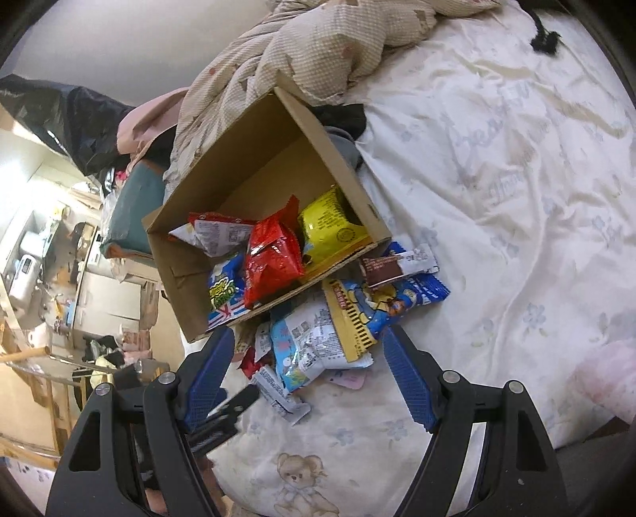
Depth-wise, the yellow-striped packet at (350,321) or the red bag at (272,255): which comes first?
The yellow-striped packet

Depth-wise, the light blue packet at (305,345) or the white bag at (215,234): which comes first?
The light blue packet

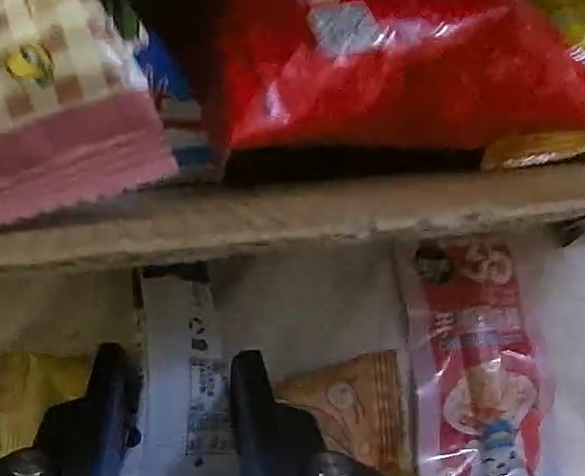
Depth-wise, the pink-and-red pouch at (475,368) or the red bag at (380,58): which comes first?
The red bag

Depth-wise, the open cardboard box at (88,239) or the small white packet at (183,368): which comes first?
The open cardboard box

